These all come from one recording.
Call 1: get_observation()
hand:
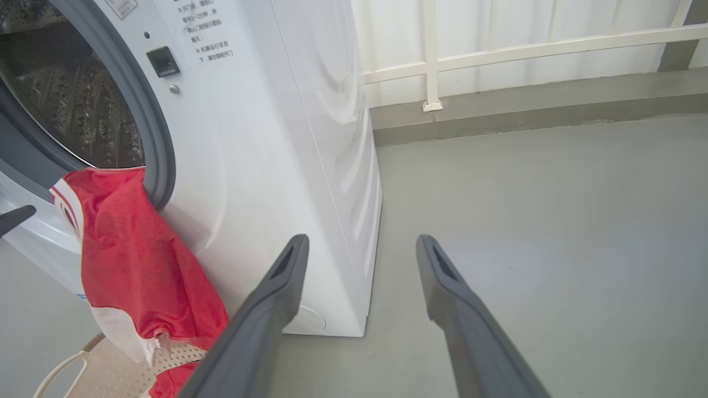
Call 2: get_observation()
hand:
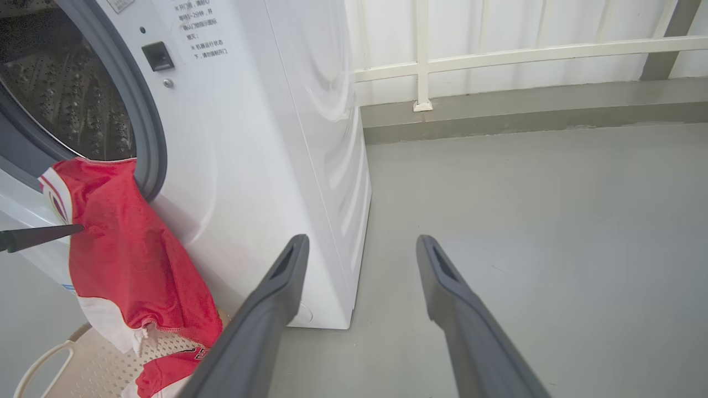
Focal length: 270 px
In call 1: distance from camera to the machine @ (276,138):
225 millimeters
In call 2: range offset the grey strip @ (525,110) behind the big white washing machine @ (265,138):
608 millimeters
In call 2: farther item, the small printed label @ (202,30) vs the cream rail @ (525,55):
the cream rail
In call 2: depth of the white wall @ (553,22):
780 millimeters
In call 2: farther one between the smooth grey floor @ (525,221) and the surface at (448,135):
the surface at (448,135)
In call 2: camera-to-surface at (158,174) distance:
306 millimeters
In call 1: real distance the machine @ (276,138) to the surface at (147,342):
370 millimeters
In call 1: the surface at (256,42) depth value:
187 millimeters
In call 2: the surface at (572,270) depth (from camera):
467 millimeters
